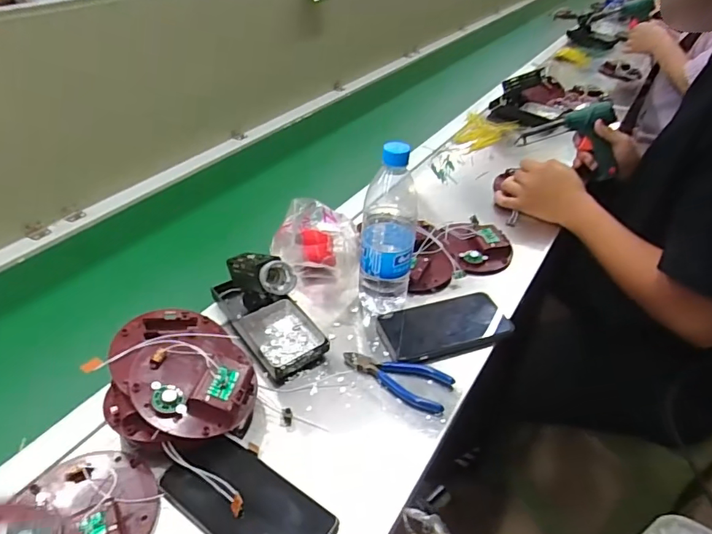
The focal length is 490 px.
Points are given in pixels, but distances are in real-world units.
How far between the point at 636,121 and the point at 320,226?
4.100 feet

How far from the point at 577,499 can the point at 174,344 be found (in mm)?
928

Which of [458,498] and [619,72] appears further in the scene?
[619,72]

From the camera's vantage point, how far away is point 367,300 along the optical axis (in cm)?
65.5

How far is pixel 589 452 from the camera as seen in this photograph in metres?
0.97

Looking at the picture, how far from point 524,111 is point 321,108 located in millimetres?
488

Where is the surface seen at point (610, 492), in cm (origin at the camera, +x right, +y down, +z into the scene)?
(49.0, 43.4, 94.1)

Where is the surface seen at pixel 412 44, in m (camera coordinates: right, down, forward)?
(0.202, -0.801, 1.760)

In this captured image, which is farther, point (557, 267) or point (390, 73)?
point (390, 73)

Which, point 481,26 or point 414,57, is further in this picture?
point 481,26

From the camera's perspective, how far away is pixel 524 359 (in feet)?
3.57

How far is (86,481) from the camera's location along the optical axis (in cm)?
44.9

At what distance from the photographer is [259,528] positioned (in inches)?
16.70

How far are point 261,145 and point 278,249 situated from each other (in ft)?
1.36

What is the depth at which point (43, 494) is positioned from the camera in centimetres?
43.6

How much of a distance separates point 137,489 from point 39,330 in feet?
0.89

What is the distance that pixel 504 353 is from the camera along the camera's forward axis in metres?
1.13

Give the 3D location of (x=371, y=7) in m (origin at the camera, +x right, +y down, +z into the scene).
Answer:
(0.049, -0.838, 1.581)

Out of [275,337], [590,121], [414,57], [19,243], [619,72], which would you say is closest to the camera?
[275,337]

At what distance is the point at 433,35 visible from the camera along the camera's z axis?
1.79 meters

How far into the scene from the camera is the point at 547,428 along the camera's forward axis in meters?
1.07

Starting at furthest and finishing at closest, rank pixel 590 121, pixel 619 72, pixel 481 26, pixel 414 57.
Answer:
pixel 481 26 → pixel 414 57 → pixel 619 72 → pixel 590 121

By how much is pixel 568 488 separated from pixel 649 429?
1.126ft
